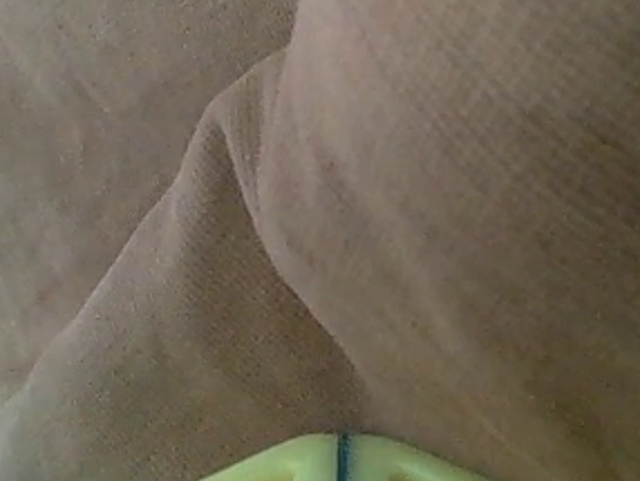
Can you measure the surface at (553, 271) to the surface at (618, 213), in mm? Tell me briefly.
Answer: The distance from the surface at (553, 271) to the surface at (618, 213) is 8 mm.
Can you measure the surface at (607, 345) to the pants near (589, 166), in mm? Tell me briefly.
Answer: The distance from the surface at (607, 345) to the pants near (589, 166) is 17 mm.
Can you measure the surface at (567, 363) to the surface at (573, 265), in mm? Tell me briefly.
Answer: The distance from the surface at (567, 363) to the surface at (573, 265) is 10 mm.
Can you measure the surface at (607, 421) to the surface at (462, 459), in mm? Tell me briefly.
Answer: The distance from the surface at (607, 421) to the surface at (462, 459) is 16 mm.
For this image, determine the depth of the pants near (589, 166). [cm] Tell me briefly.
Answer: The distance between the lens and the pants near (589, 166) is 7.2 cm.
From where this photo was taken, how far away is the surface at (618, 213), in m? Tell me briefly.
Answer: The camera sees the surface at (618, 213) at a depth of 0.073 m.
